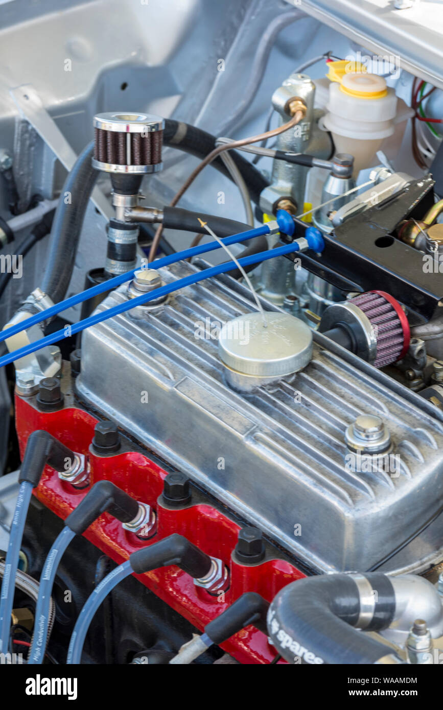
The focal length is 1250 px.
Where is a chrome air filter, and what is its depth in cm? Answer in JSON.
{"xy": [370, 327], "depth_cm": 97.7}
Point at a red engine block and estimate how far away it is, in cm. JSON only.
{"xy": [169, 522], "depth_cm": 95.1}
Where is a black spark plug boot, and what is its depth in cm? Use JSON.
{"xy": [172, 557], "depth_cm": 88.3}
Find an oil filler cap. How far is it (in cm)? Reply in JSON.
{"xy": [265, 345], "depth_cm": 93.4}
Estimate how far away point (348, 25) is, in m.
1.126
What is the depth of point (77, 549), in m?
1.031
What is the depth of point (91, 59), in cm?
135.6
